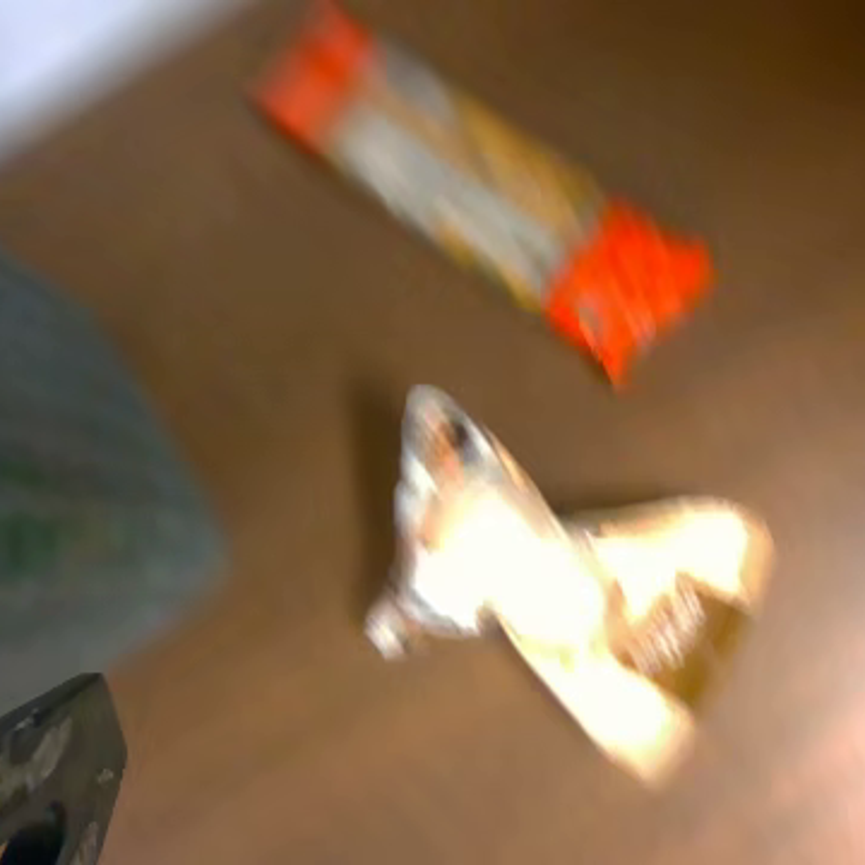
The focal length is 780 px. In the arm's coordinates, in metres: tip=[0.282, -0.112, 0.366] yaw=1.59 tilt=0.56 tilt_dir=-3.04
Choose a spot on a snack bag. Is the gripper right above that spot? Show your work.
Snack bag: at (565, 577)
Where the gripper would land: (568, 576)
Error right in the image ~ -0.002 m
Error up in the image ~ -0.001 m
Image right, in the arm's axes = (cos(yaw), sin(yaw)) = (cos(1.59), sin(1.59)) = (-0.019, 1.000)
Image up, in the arm's axes = (-sin(yaw), cos(yaw)) = (-1.000, -0.019)
Move = error right * image right + error up * image up = -0.002 * (-0.019, 1.000) + (-0.001) * (-1.000, -0.019) = (0.001, -0.002) m
New position = tip + move = (0.282, -0.112) + (0.001, -0.002) = (0.283, -0.114) m
Distance to move = sqrt(0.001**2 + (-0.002)**2) = 0.002 m
Lined up (within 0.02 m)? 0.002 < 0.02, so yes
